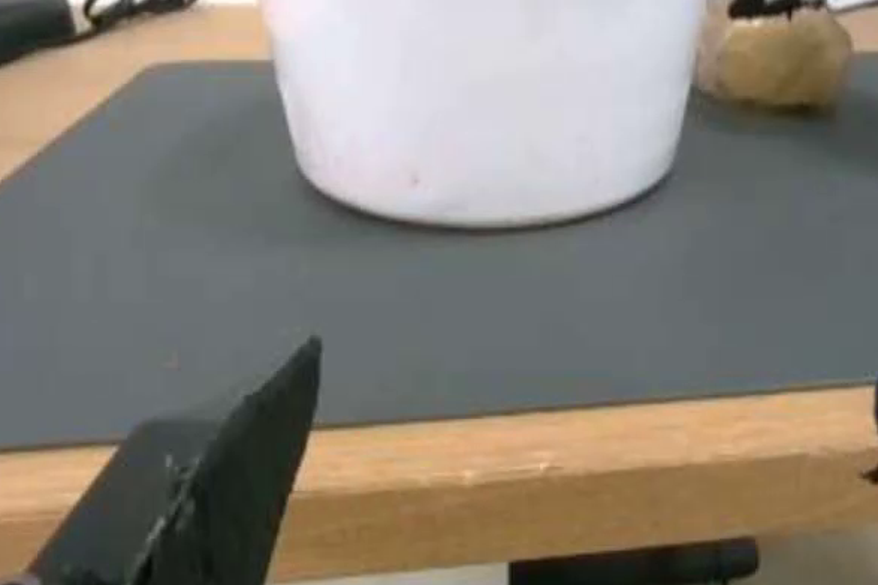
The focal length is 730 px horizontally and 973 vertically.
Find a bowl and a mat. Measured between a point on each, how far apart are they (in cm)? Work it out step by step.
Bowl: pixel (488, 53), depth ≈ 27.2 cm
Mat: pixel (718, 279), depth ≈ 28.8 cm
Difference in the image plane ≈ 10.9 cm
Depth difference = 28.8 - 27.2 = 1.6 cm
Total distance = √(difference in the image plane² + depth difference²) = √(10.9² + 1.6²) = 11.0 cm
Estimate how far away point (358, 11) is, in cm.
26.8
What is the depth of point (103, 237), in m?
0.307
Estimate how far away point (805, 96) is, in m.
0.452
